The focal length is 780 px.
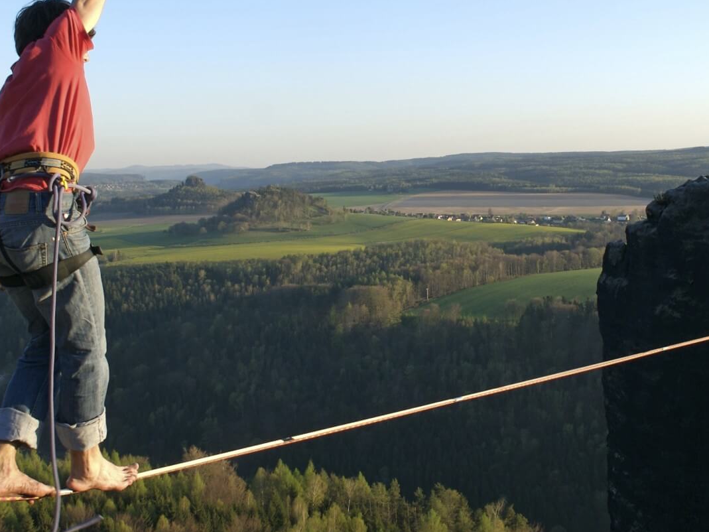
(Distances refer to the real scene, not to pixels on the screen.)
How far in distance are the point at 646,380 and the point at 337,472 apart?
54.1m

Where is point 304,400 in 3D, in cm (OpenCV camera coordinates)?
(-437, 1223, 7271)

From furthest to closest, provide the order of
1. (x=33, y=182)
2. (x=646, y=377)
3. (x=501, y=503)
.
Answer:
(x=501, y=503) > (x=646, y=377) > (x=33, y=182)

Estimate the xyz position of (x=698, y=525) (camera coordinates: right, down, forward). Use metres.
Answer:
(3.98, 3.01, 8.77)

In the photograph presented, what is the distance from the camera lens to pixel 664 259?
940 centimetres

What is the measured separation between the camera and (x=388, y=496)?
41.0 metres

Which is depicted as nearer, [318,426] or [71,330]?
[71,330]

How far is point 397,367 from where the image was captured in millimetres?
71968

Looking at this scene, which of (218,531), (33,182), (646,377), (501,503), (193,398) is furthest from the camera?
(193,398)

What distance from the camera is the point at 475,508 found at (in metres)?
53.4

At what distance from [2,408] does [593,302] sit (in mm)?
63587

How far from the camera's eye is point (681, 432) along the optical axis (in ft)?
29.3

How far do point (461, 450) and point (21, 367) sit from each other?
186 feet

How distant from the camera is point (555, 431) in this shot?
58.4 metres

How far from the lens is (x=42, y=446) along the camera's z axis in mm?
5101

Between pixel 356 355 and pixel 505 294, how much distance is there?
1563cm

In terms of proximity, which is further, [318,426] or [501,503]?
[318,426]

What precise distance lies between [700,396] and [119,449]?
66223 millimetres

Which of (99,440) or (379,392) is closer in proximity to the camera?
(99,440)

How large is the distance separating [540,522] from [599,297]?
145 feet

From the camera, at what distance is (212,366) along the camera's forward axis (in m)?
79.8

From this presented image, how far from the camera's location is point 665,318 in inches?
368

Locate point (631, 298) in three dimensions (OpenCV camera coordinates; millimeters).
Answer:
(3654, 439, 10009)
